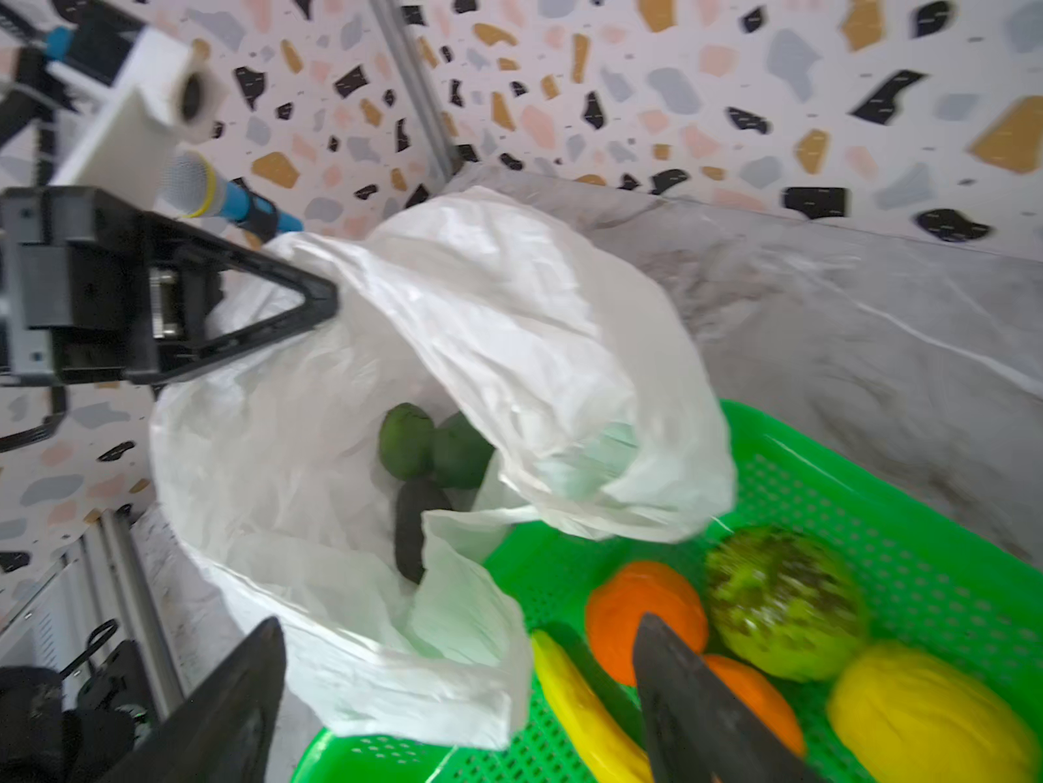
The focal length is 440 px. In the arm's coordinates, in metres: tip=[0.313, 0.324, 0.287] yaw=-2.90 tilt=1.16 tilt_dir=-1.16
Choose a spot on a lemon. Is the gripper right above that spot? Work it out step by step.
Lemon: at (927, 712)
Going straight down, the gripper lands at: (599, 709)
Error right in the image ≈ 0.148 m
Error up in the image ≈ -0.008 m
Image right, in the arm's axes = (cos(yaw), sin(yaw)) = (cos(-2.90), sin(-2.90)) = (-0.971, -0.239)
Image up, in the arm's axes = (-sin(yaw), cos(yaw)) = (0.239, -0.971)
Move = error right · image right + error up · image up = 0.148 · (-0.971, -0.239) + (-0.008) · (0.239, -0.971) = (-0.146, -0.028) m
New position = tip + move = (0.313, 0.324) + (-0.146, -0.028) = (0.167, 0.296) m
Distance to move = √((-0.146)² + (-0.028)²) = 0.149 m
Lined up (within 0.02 m)? 0.149 ≥ 0.02, so no
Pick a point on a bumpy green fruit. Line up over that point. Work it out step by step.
Bumpy green fruit: at (784, 604)
Going straight down, the gripper lands at: (599, 709)
Error right in the image ≈ 0.109 m
Error up in the image ≈ 0.036 m
Image right, in the arm's axes = (cos(yaw), sin(yaw)) = (cos(-2.90), sin(-2.90)) = (-0.971, -0.239)
Image up, in the arm's axes = (-sin(yaw), cos(yaw)) = (0.239, -0.971)
Move = error right · image right + error up · image up = 0.109 · (-0.971, -0.239) + 0.036 · (0.239, -0.971) = (-0.097, -0.061) m
New position = tip + move = (0.313, 0.324) + (-0.097, -0.061) = (0.216, 0.263) m
Distance to move = √((-0.097)² + (-0.061)²) = 0.115 m
Lined up to begin with (within 0.02 m)? 0.115 ≥ 0.02, so no
